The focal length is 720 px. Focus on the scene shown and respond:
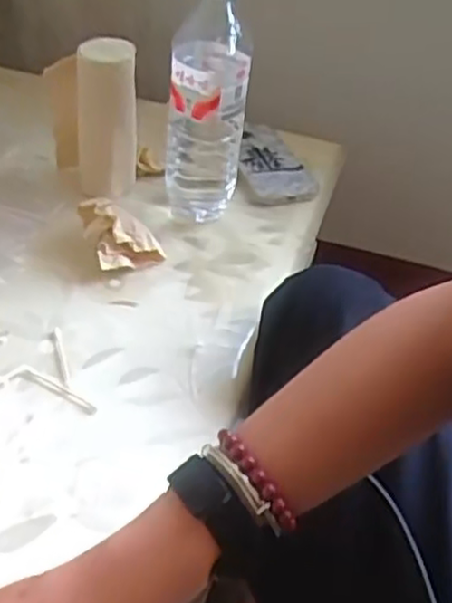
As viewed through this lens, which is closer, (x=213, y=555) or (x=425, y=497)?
(x=213, y=555)

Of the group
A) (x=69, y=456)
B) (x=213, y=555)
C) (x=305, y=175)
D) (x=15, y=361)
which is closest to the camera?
(x=213, y=555)

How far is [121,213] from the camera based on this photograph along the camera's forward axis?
0.626m

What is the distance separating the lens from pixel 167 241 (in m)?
0.661

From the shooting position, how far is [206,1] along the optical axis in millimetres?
562

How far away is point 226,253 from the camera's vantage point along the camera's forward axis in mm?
654

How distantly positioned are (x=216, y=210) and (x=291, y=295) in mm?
181

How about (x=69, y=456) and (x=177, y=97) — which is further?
(x=177, y=97)

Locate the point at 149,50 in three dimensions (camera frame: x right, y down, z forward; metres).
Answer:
(-0.096, -0.314, 0.917)

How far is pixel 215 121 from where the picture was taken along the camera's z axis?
61.2 centimetres

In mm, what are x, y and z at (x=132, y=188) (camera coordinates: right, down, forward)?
(-93, -112, 721)

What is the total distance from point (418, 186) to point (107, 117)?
0.417 m

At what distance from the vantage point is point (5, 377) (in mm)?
531

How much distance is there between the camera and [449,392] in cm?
34.1

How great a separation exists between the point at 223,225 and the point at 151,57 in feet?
1.156

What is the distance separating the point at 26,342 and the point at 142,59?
507mm

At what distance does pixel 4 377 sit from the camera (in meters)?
0.530

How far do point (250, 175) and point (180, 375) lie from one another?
25.7 cm

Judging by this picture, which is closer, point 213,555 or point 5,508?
point 213,555

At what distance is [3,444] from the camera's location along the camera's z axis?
48.7cm

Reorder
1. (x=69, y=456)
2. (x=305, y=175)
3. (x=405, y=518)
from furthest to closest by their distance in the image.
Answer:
(x=305, y=175) > (x=69, y=456) > (x=405, y=518)

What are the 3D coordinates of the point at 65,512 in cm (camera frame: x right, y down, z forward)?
(-10.3, 13.6, 45.5)

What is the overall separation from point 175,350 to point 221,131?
0.648 ft
